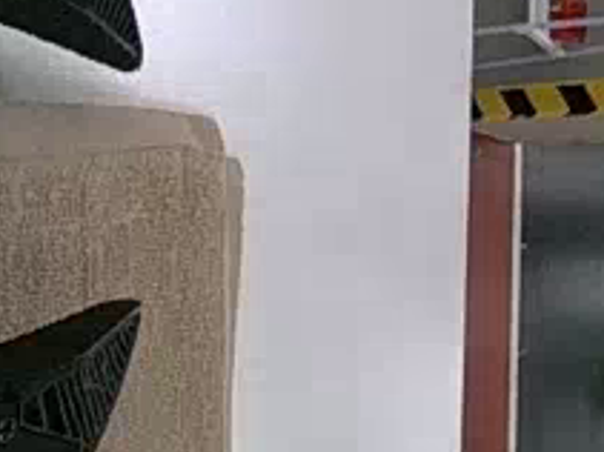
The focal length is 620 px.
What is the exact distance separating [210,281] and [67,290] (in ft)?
0.19

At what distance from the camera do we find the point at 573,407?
3.86 m

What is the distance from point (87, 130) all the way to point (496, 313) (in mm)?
2824

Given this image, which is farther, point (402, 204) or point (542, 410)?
point (542, 410)

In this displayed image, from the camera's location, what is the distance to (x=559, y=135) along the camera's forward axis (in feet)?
7.67

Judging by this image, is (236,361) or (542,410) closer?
(236,361)

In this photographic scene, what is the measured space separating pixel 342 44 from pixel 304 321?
5.79 inches

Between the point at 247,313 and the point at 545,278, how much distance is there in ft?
11.05

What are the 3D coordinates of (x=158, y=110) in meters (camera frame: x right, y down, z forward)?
(-0.051, -0.042, 0.228)

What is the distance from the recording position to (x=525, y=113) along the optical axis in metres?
1.95

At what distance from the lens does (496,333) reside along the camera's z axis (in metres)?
2.83

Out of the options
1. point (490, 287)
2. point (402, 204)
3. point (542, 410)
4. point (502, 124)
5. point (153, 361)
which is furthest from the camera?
point (542, 410)

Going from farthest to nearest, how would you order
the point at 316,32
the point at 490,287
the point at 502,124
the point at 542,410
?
the point at 542,410 → the point at 490,287 → the point at 502,124 → the point at 316,32

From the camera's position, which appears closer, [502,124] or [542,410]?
[502,124]

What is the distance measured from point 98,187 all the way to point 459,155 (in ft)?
0.96

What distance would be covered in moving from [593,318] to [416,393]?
4.33 m

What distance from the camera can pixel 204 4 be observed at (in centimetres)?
25.6

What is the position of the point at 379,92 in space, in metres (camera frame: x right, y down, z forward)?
(0.046, -0.078, 0.357)

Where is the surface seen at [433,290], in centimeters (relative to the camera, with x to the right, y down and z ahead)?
(9.0, 4.3, 41.7)

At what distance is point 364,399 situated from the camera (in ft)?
1.17

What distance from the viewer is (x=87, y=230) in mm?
211

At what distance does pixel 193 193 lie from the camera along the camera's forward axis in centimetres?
24.1

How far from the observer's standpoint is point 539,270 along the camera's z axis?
10.680ft
